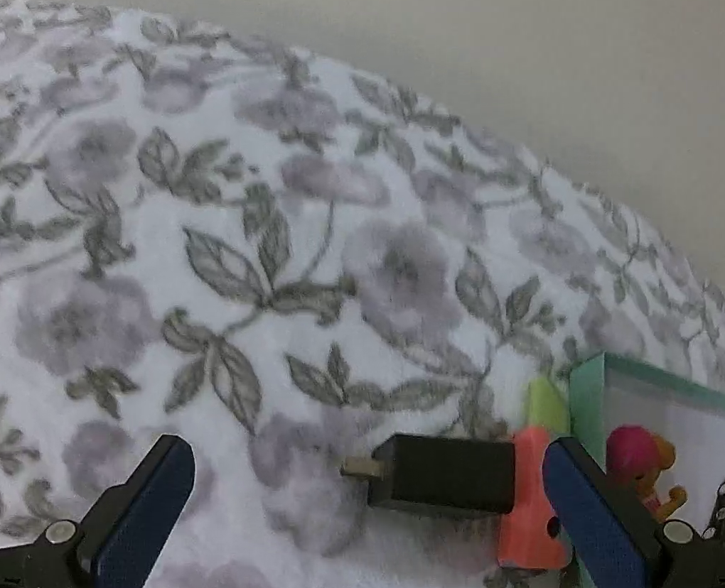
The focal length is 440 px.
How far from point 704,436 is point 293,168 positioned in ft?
1.173

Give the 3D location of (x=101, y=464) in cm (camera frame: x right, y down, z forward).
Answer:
(-11.1, 7.0, 15.0)

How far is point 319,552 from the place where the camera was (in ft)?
0.520

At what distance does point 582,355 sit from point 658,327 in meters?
0.105

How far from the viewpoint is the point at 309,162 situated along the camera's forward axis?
0.268m

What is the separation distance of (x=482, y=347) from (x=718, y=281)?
37.4 cm

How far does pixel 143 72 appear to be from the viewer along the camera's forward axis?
279mm

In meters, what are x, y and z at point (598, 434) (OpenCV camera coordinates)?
(0.121, 0.070, 0.192)

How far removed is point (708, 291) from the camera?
0.348 m

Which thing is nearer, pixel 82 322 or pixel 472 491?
pixel 472 491

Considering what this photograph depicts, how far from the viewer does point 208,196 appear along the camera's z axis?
234 millimetres

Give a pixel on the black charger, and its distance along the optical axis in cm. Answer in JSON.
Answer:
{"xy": [450, 481], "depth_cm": 15.1}

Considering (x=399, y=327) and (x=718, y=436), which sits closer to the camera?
(x=399, y=327)

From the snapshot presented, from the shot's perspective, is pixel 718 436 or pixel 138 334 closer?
pixel 138 334

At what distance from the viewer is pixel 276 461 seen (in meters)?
0.174

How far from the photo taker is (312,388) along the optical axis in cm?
19.6

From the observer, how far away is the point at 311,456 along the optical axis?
179mm

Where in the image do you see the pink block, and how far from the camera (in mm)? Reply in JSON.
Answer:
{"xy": [532, 505], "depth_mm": 173}

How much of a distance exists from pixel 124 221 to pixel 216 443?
5.13 inches
